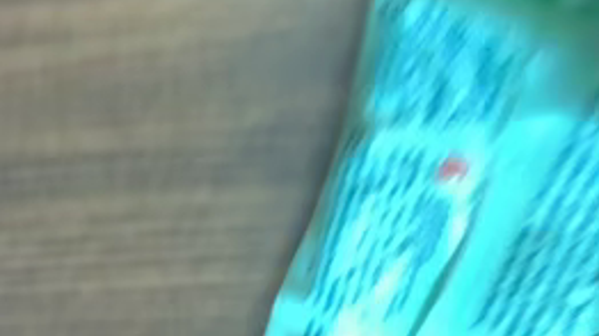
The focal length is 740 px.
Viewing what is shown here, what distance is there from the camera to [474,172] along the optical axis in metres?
0.13

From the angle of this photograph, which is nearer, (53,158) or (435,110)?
(435,110)

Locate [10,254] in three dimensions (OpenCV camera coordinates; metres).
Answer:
(-0.072, 0.022, 0.195)

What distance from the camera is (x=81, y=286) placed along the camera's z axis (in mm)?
194

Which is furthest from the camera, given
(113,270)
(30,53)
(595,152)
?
(113,270)

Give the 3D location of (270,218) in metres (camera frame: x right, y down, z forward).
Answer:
(-0.006, 0.011, 0.172)

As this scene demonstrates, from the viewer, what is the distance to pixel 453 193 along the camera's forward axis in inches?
5.35

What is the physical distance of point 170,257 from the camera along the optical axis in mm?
183

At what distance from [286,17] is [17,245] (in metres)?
0.09

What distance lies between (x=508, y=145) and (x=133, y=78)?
83 mm

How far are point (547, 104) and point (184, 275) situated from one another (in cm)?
10.0

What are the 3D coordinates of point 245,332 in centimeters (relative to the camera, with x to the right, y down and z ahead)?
(-1.3, 4.1, 18.8)

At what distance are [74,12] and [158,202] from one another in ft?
0.15

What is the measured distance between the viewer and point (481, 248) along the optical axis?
0.454 feet

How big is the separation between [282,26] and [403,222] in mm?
47

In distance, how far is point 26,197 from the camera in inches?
7.34

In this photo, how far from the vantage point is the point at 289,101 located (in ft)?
0.52

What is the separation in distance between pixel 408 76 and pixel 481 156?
0.02 meters

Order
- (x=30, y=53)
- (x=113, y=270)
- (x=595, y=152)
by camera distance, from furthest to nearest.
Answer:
1. (x=113, y=270)
2. (x=30, y=53)
3. (x=595, y=152)

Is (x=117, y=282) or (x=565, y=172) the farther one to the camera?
(x=117, y=282)

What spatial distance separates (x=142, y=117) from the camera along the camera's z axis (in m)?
0.17

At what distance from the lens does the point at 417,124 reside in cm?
13.4
